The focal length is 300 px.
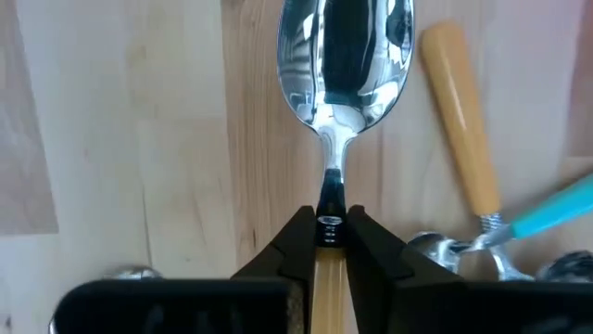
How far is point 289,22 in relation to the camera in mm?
105

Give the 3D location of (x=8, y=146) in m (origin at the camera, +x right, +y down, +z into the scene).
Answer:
(-0.136, -0.010, 0.139)

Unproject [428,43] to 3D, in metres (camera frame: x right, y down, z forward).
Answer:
(0.062, -0.060, 0.143)

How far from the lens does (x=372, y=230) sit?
3.26 inches

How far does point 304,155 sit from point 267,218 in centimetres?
3.8

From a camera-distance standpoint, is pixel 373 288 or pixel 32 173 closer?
pixel 373 288

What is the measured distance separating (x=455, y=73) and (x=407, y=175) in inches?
2.20

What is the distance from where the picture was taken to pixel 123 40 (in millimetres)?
134

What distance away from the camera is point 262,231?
15.7 centimetres

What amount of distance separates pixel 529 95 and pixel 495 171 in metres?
0.04

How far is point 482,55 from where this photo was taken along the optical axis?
0.491 feet

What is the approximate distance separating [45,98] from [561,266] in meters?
0.28

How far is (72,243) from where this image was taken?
151mm

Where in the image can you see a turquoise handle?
(556, 212)

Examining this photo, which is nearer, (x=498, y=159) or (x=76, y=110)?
(x=76, y=110)

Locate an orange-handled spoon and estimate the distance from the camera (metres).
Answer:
[335, 111], 0.103 metres

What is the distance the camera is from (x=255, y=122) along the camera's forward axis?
0.479ft

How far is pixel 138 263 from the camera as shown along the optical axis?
15.5 centimetres

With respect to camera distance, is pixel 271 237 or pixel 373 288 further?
pixel 271 237
